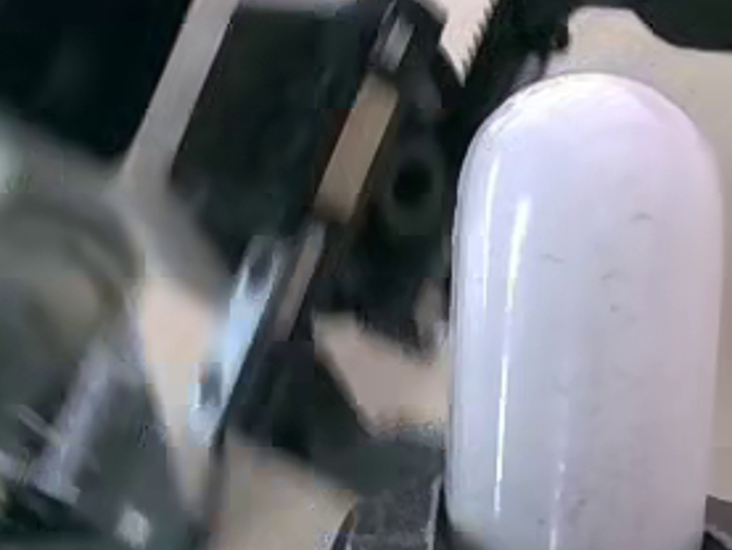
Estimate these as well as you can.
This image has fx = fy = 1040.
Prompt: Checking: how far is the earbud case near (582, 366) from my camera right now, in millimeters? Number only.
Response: 75

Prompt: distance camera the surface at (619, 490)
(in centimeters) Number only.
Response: 7.4

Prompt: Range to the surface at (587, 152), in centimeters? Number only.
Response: 7.9

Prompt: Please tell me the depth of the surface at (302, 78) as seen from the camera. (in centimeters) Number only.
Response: 16.0

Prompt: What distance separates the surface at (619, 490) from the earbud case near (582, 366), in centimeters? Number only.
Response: 1.0

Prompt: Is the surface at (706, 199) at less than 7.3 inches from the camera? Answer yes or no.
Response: yes

